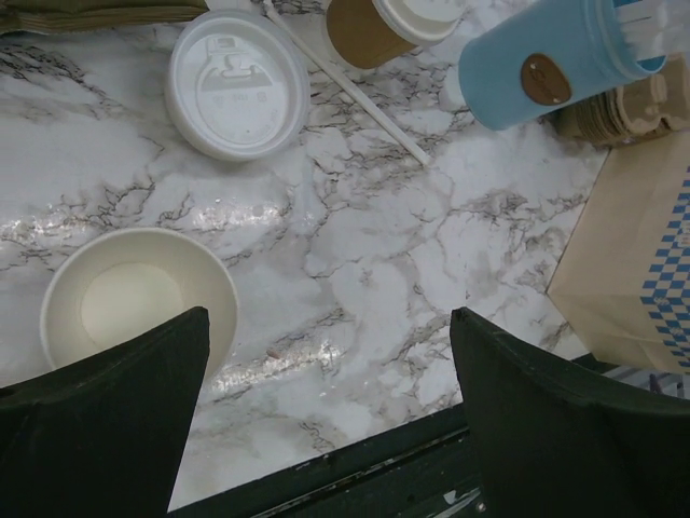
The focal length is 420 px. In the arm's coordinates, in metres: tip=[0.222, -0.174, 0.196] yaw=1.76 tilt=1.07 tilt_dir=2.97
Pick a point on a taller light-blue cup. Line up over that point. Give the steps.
Taller light-blue cup: at (562, 53)
Going straight down, the gripper lands at: (245, 312)
Error right in the image: about 0.268 m
Error up in the image: about 0.218 m
Image right, in the arm's axes = (cos(yaw), sin(yaw)) = (cos(1.76), sin(1.76)) = (-0.188, 0.982)
Image up, in the arm's axes = (-sin(yaw), cos(yaw)) = (-0.982, -0.188)
Move = error right * image right + error up * image up = 0.268 * (-0.188, 0.982) + 0.218 * (-0.982, -0.188) = (-0.264, 0.222) m
Target = tip + move = (0.222, -0.174) + (-0.264, 0.222) = (-0.042, 0.048) m
Distance to move = sqrt((-0.264)^2 + 0.222^2) = 0.345 m
Lined up already (within 0.02 m)? 0.345 >= 0.02, so no
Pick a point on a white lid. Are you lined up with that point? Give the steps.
White lid: at (238, 80)
Going straight down, the gripper lands at: (245, 312)
Error right in the image: about 0.008 m
Error up in the image: about 0.154 m
Image right, in the arm's axes = (cos(yaw), sin(yaw)) = (cos(1.76), sin(1.76)) = (-0.188, 0.982)
Image up, in the arm's axes = (-sin(yaw), cos(yaw)) = (-0.982, -0.188)
Move = error right * image right + error up * image up = 0.008 * (-0.188, 0.982) + 0.154 * (-0.982, -0.188) = (-0.153, -0.021) m
Target = tip + move = (0.222, -0.174) + (-0.153, -0.021) = (0.069, -0.195) m
Distance to move = sqrt((-0.153)^2 + (-0.021)^2) = 0.154 m
Lined up (within 0.02 m)? 0.154 >= 0.02, so no
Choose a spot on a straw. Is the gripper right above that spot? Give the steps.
Straw: at (350, 89)
Going straight down, the gripper lands at: (245, 312)
Error right in the image: about 0.119 m
Error up in the image: about 0.193 m
Image right, in the arm's axes = (cos(yaw), sin(yaw)) = (cos(1.76), sin(1.76)) = (-0.188, 0.982)
Image up, in the arm's axes = (-sin(yaw), cos(yaw)) = (-0.982, -0.188)
Move = error right * image right + error up * image up = 0.119 * (-0.188, 0.982) + 0.193 * (-0.982, -0.188) = (-0.212, 0.081) m
Target = tip + move = (0.222, -0.174) + (-0.212, 0.081) = (0.010, -0.093) m
Distance to move = sqrt((-0.212)^2 + 0.081^2) = 0.227 m
Lined up (within 0.02 m)? 0.227 >= 0.02, so no
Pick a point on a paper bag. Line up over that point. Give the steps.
Paper bag: at (619, 286)
Going straight down, the gripper lands at: (245, 312)
Error right in the image: about 0.418 m
Error up in the image: about 0.019 m
Image right, in the arm's axes = (cos(yaw), sin(yaw)) = (cos(1.76), sin(1.76)) = (-0.188, 0.982)
Image up, in the arm's axes = (-sin(yaw), cos(yaw)) = (-0.982, -0.188)
Move = error right * image right + error up * image up = 0.418 * (-0.188, 0.982) + 0.019 * (-0.982, -0.188) = (-0.097, 0.407) m
Target = tip + move = (0.222, -0.174) + (-0.097, 0.407) = (0.125, 0.233) m
Distance to move = sqrt((-0.097)^2 + 0.407^2) = 0.418 m
Lined up already (within 0.02 m)? 0.418 >= 0.02, so no
